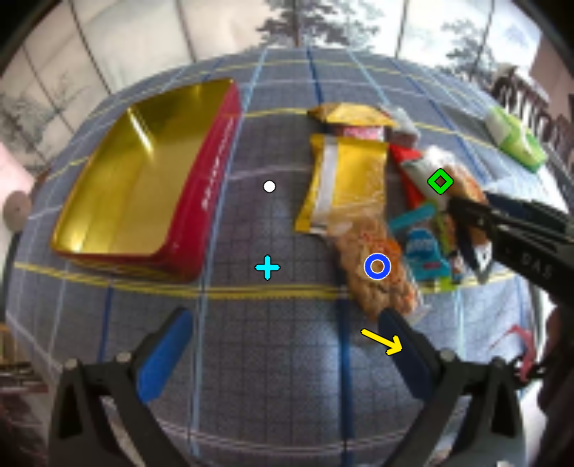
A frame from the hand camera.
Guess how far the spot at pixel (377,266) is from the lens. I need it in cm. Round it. about 13 centimetres
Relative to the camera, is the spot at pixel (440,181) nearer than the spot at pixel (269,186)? yes
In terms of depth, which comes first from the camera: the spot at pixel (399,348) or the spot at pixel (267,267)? the spot at pixel (399,348)
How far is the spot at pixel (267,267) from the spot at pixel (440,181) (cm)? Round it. about 15 centimetres
